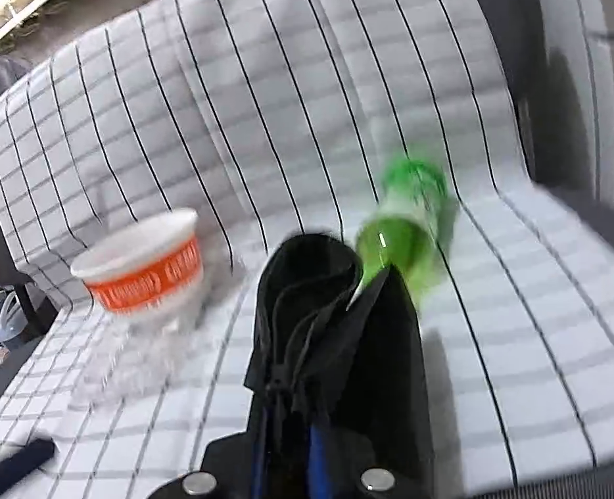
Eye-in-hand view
* **the checkered seat cover at (546, 338) or the surface at (156, 59) in front:** The checkered seat cover at (546, 338).
* **Distance (the surface at (253, 453), the orange cup at (145, 272)):** 0.30 m.
* **the surface at (65, 342) distance from lens:** 0.46 m.
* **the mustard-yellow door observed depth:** Not visible.
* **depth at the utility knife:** Can't see any utility knife.
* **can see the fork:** No.
* **deeper object, the green bottle vs the surface at (177, 488):** The green bottle.
